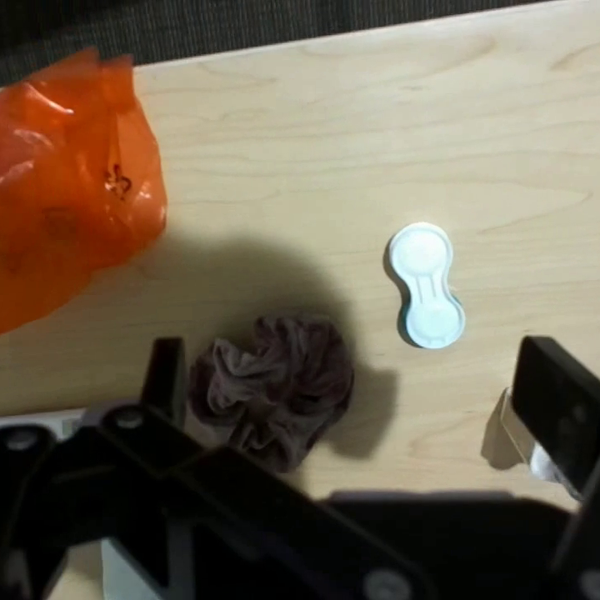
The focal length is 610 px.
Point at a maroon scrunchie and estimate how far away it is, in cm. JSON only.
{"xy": [277, 387], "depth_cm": 31.1}
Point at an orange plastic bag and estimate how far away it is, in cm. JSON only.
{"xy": [52, 192], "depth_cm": 29.4}
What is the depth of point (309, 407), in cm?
33.4
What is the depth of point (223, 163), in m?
0.310
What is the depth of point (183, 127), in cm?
30.5
